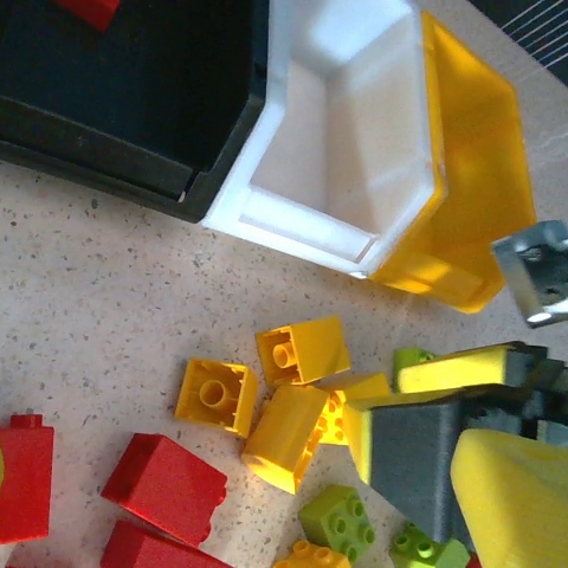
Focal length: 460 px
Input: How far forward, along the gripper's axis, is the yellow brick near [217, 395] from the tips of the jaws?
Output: about 11.3 centimeters
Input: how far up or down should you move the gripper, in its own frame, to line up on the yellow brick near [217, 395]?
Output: down 8.2 centimeters
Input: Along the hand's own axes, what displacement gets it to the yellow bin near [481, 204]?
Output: right 19.9 centimeters, down 3.5 centimeters, forward 28.3 centimeters
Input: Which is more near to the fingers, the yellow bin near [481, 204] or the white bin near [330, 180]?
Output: the white bin
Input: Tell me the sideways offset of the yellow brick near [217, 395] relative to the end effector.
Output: left 0.4 centimeters
